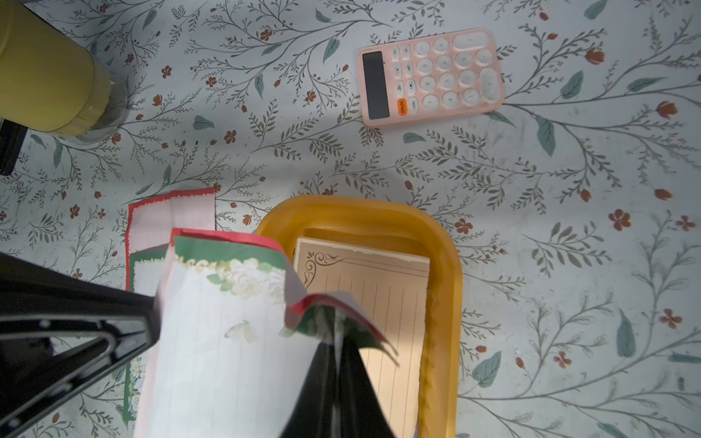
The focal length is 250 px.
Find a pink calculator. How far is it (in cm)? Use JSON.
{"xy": [434, 76], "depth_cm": 25.7}
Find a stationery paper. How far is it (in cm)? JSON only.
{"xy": [383, 277], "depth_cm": 23.2}
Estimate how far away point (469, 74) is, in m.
0.252
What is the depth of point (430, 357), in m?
0.205
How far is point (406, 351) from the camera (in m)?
0.220
